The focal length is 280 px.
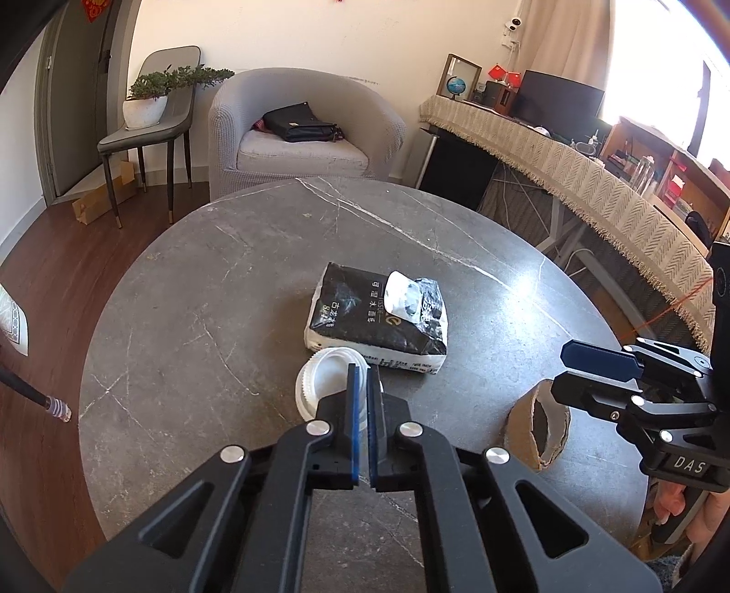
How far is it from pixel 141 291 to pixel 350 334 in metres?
0.14

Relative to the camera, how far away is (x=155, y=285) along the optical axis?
147 millimetres

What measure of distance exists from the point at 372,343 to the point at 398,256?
4.54 inches

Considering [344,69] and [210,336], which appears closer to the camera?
[210,336]

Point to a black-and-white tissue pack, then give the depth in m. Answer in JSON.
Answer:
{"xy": [379, 326], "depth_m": 0.139}

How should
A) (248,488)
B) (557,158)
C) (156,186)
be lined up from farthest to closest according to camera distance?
(156,186), (557,158), (248,488)

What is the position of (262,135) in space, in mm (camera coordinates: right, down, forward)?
(-406, -677, 942)

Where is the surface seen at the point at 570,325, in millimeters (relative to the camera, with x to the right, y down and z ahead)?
(211, 24, 228)

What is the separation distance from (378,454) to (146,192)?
1785 millimetres

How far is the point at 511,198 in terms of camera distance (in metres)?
1.39

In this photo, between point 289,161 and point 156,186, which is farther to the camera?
point 156,186

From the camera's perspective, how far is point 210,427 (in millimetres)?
103

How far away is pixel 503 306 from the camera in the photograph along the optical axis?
219 millimetres

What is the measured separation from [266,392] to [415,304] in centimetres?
9.0

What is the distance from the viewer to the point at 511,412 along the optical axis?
0.469 ft

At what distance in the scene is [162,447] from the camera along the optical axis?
8.8cm

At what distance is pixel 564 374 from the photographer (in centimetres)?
11.1

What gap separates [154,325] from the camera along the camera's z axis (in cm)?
12.8

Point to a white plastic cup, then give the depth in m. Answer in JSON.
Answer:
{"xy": [326, 379], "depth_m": 0.121}
